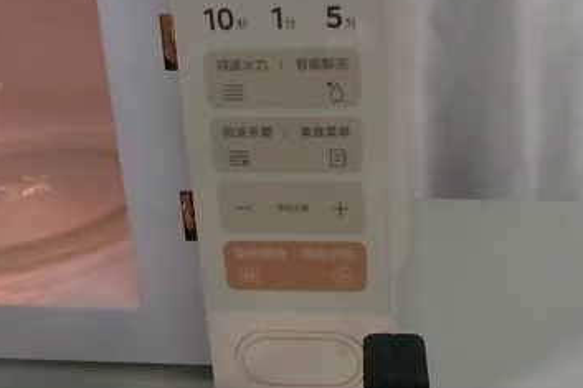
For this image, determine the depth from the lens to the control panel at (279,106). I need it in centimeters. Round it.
25 centimeters
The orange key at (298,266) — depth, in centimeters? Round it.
27 centimeters
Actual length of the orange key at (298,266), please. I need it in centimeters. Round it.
6 centimeters
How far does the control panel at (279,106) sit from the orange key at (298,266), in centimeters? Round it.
7 centimeters
